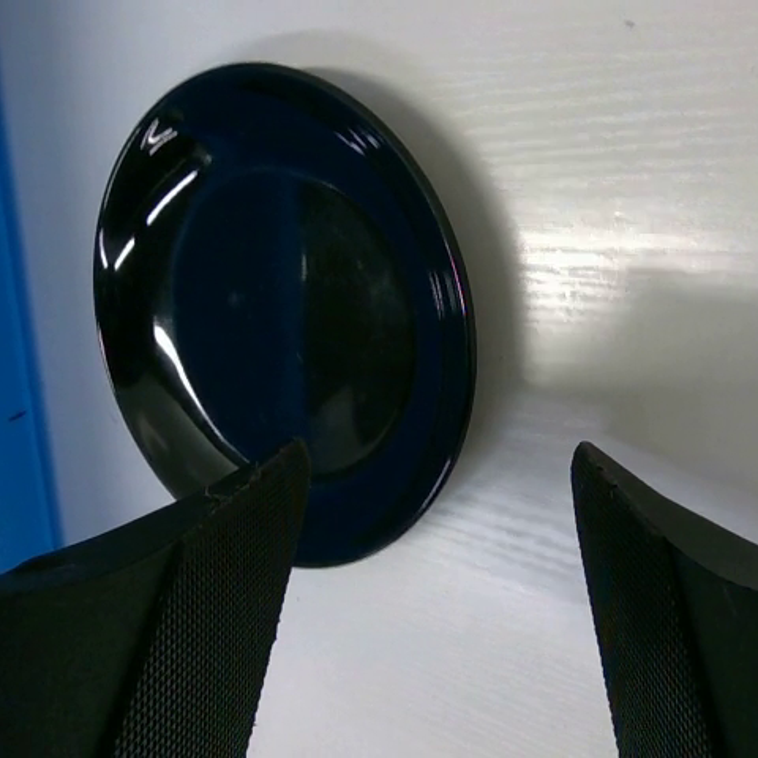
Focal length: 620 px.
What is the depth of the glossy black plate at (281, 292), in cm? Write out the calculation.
Real size ≈ 14.4 cm
Opposite edges: (227, 66), (341, 562)
Size in the image = sqrt((341 - 227)^2 + (562 - 66)^2) = 509 px
Distance from the camera = focal length * real size / size in the image = 620 * 14.4 / 509 = 17.5 cm
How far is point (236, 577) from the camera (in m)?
0.101
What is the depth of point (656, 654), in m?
0.082
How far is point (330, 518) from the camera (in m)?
0.190
